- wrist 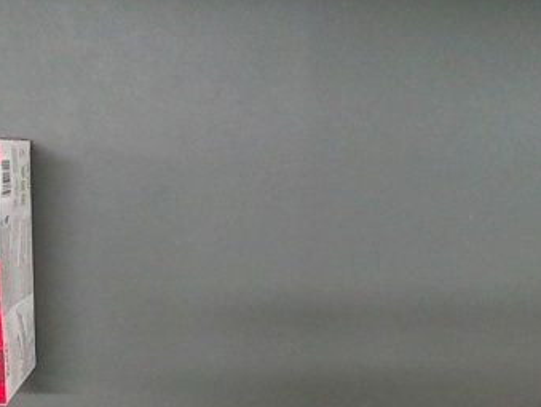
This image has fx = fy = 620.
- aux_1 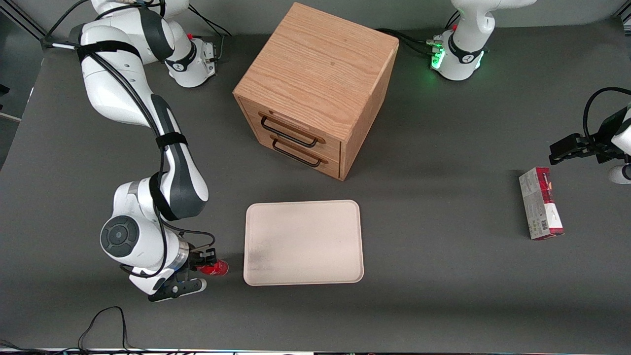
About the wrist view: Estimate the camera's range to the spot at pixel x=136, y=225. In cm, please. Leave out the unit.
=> 52.4
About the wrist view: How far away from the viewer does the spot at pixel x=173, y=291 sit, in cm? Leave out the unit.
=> 53.4
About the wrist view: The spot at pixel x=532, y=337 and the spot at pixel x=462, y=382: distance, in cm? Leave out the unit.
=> 7.3
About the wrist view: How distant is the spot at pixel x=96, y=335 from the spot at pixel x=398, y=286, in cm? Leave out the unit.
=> 27.1
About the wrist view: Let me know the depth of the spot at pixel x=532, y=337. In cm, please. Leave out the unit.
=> 58.4
